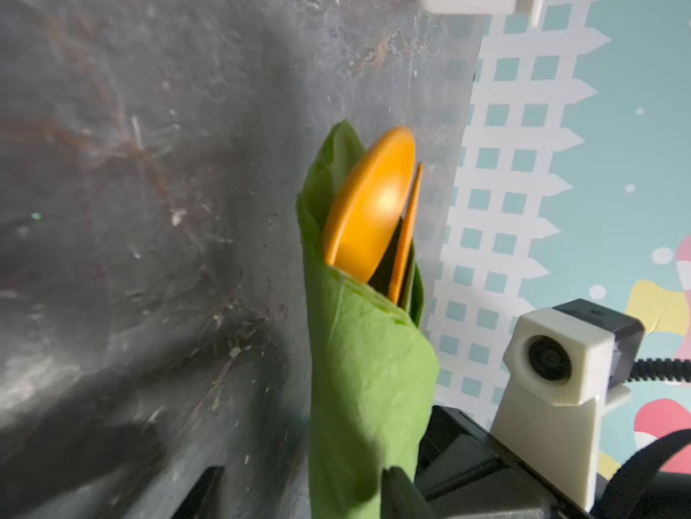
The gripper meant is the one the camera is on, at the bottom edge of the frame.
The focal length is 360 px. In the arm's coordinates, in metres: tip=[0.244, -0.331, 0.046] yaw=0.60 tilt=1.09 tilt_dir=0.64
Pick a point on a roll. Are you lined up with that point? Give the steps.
Roll: at (366, 389)
Going straight down, the gripper lands at: (196, 440)
Gap right in the picture ≈ 0.016 m
Gap up in the picture ≈ 0.024 m
Picture right, in the arm's axes = (cos(yaw), sin(yaw)) = (cos(0.60), sin(0.60)) = (0.825, 0.565)
Picture up, in the arm's axes = (-sin(yaw), cos(yaw)) = (-0.565, 0.825)
Move = gap right * picture right + gap up * picture up = 0.016 * (0.825, 0.565) + 0.024 * (-0.565, 0.825) = (0.000, 0.029) m
Goal = tip + move = (0.244, -0.331) + (0.000, 0.029) = (0.244, -0.302) m
Distance to move = sqrt(0.000^2 + 0.029^2) = 0.029 m
Lined up (within 0.02 m)? 0.029 >= 0.02, so no
